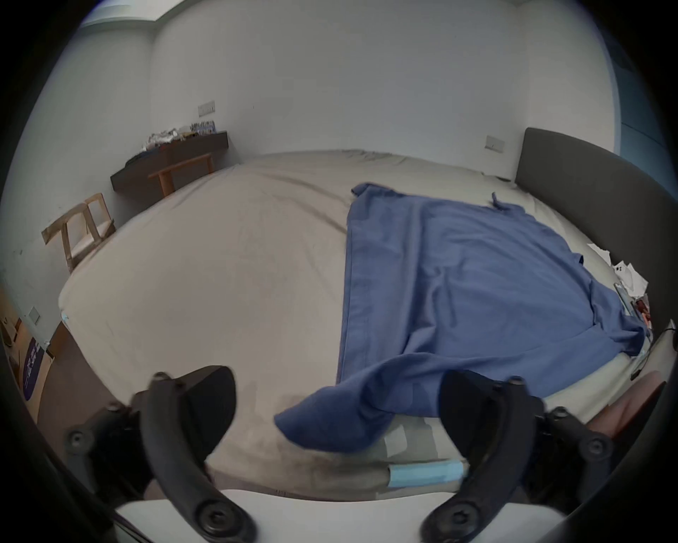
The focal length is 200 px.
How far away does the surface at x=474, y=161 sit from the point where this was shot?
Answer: 109.7 cm
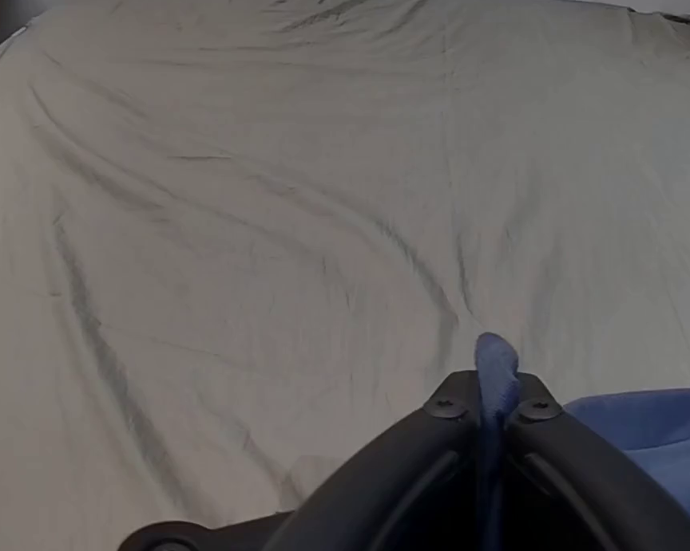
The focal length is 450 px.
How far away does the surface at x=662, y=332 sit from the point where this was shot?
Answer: 29.8 cm
